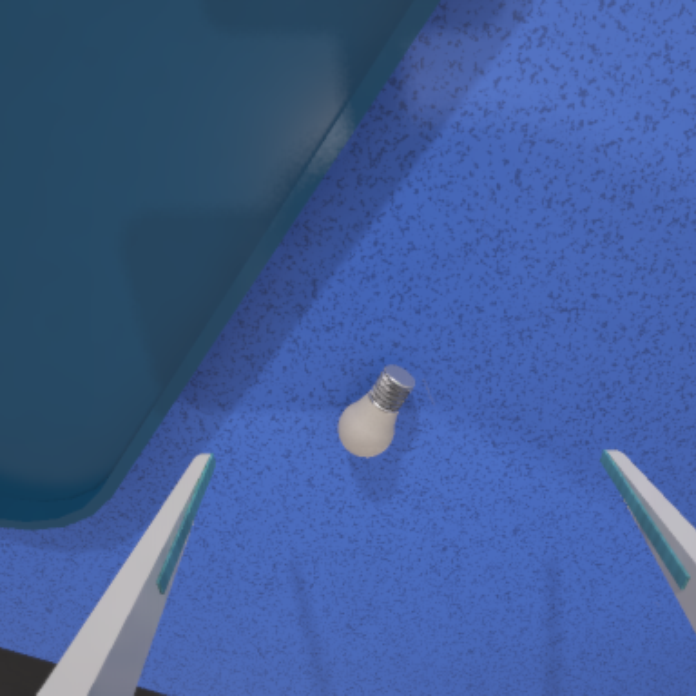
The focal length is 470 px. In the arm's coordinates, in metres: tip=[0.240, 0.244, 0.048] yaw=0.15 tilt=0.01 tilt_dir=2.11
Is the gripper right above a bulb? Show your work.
Bulb: pixel (376, 414)
Spot straight below the gripper: (400, 393)
Gap right in the image ≈ -0.008 m
Gap up in the image ≈ -0.006 m
Image right, in the arm's axes = (cos(yaw), sin(yaw)) = (cos(0.15), sin(0.15)) = (0.989, 0.149)
Image up, in the arm's axes = (-sin(yaw), cos(yaw)) = (-0.149, 0.989)
Move = gap right × image right + gap up × image up = -0.008 × (0.989, 0.149) + (-0.006) × (-0.149, 0.989) = (-0.007, -0.007) m
Target = tip + move = (0.240, 0.244) + (-0.007, -0.007) = (0.233, 0.237) m
Distance to move = √((-0.007)² + (-0.007)²) = 0.010 m
Lined up (within 0.02 m)? 0.010 < 0.02, so yes
